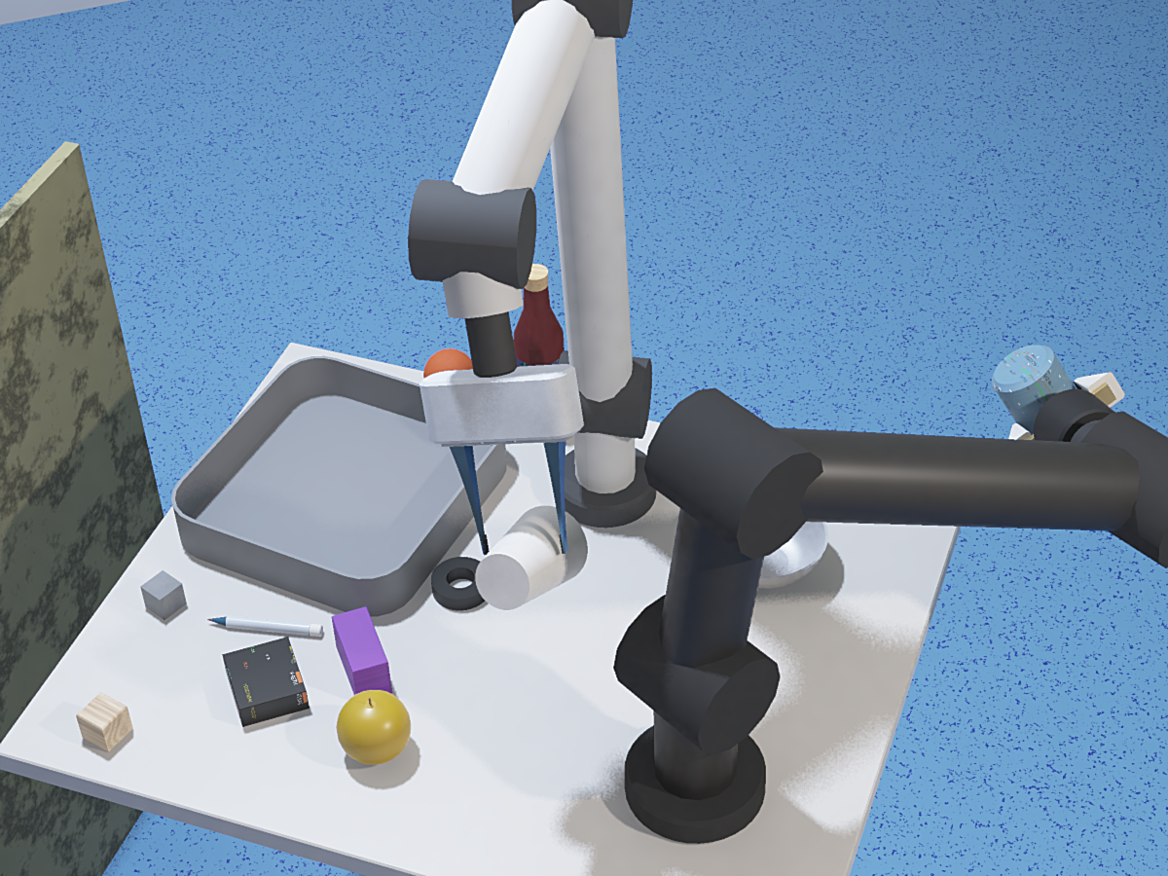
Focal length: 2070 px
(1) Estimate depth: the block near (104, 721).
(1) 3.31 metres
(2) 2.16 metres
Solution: (2)
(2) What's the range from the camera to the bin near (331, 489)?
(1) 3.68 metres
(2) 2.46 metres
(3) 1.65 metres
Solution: (2)
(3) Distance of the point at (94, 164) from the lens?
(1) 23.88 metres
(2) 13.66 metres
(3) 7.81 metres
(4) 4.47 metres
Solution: (4)
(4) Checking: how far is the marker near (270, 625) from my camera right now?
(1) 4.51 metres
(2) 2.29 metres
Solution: (2)
